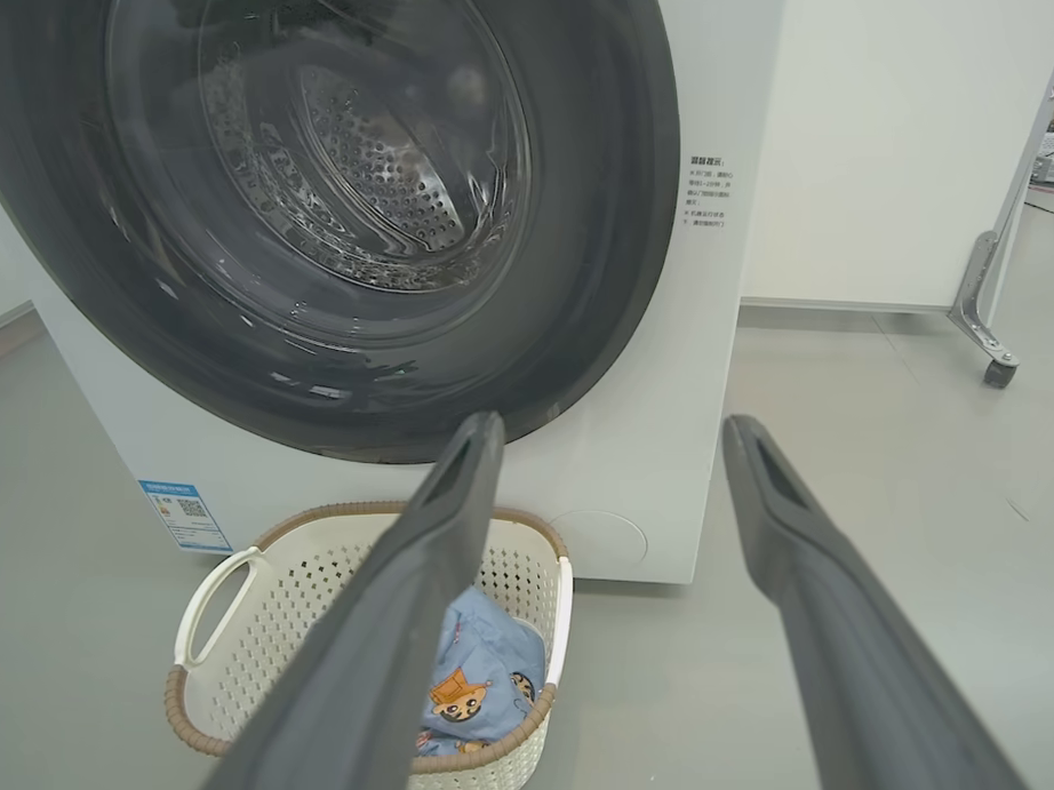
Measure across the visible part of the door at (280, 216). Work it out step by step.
Real size ≈ 41.3 cm
Edge pixels: (9, 216), (672, 216)
Size in the image = 672 − 9 = 663 px
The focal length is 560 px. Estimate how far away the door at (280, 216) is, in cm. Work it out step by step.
Distance from the camera = focal length × real size ÷ size in the image = 560 × 41.3 ÷ 663 = 34.9 cm
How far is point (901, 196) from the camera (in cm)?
94.9
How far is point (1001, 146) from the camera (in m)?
0.903
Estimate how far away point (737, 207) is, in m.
0.367
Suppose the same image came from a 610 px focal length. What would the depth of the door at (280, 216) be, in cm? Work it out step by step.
Distance from the camera = focal length × real size ÷ size in the image = 610 × 41.3 ÷ 663 = 38.0 cm
